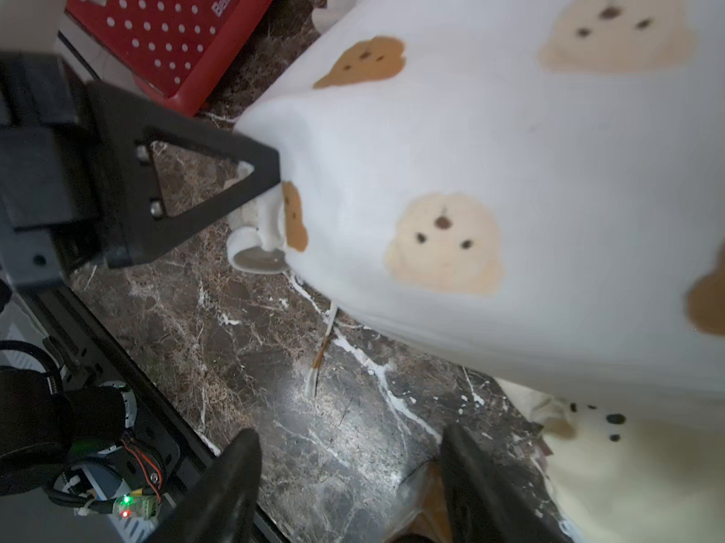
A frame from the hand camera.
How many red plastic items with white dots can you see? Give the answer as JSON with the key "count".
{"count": 1}
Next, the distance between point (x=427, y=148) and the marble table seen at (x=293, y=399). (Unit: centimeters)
25.6 cm
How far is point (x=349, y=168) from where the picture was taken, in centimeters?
12.2 cm
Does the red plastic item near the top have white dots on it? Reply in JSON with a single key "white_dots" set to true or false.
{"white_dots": true}
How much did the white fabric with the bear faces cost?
The photo doesn't show a price, so I can't tell what the fabric cost.
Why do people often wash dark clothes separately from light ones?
Dark dyes can run in the wash and stain lighter fabrics.
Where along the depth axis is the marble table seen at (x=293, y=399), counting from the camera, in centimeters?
29.3 cm
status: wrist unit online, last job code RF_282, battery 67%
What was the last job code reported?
It was RF_282.
